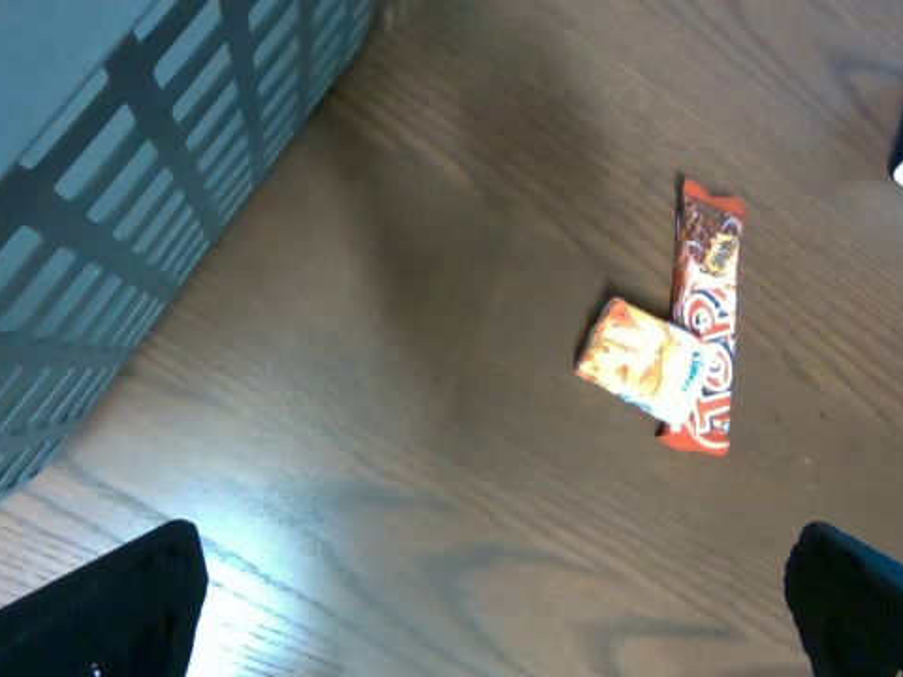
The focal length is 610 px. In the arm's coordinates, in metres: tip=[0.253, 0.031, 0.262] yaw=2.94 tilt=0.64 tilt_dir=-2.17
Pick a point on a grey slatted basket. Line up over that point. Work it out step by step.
Grey slatted basket: pixel (44, 288)
Where the gripper would land: (361, 455)
Offset right in the picture ≈ -0.105 m
Offset up in the picture ≈ 0.057 m
Picture right, in the arm's axes = (cos(yaw), sin(yaw)) = (cos(2.94), sin(2.94)) = (-0.980, 0.200)
Picture up, in the arm's axes = (-sin(yaw), cos(yaw)) = (-0.200, -0.980)
Move = offset right · picture right + offset up · picture up = -0.105 · (-0.980, 0.200) + 0.057 · (-0.200, -0.980) = (0.091, -0.077) m
New position = tip + move = (0.253, 0.031) + (0.091, -0.077) = (0.344, -0.046) m
Distance to move = √(0.091² + (-0.077)²) = 0.119 m
Lined up already (within 0.02 m)? 0.119 ≥ 0.02, so no
